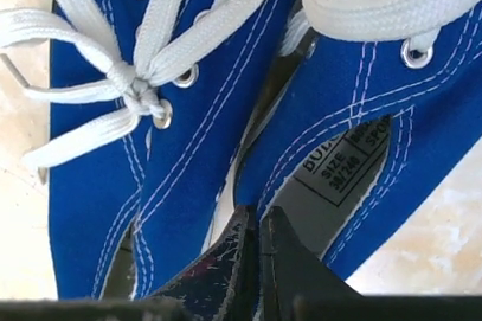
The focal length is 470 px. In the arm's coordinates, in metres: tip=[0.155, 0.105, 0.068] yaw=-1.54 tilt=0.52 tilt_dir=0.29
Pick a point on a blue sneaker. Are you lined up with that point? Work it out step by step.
Blue sneaker: at (452, 2)
Going straight down, the gripper lands at: (284, 146)
Offset right in the image ≈ 0.045 m
Offset up in the image ≈ 0.067 m
Image right, in the arm's axes = (cos(yaw), sin(yaw)) = (cos(-1.54), sin(-1.54)) = (0.031, -1.000)
Image up, in the arm's axes = (-sin(yaw), cos(yaw)) = (1.000, 0.031)
Move = offset right × image right + offset up × image up = 0.045 × (0.031, -1.000) + 0.067 × (1.000, 0.031) = (0.068, -0.043) m
Target = tip + move = (0.155, 0.105) + (0.068, -0.043) = (0.223, 0.062) m
Length of the move = √(0.068² + (-0.043)²) = 0.080 m
Lined up (within 0.02 m)? 0.080 ≥ 0.02, so no
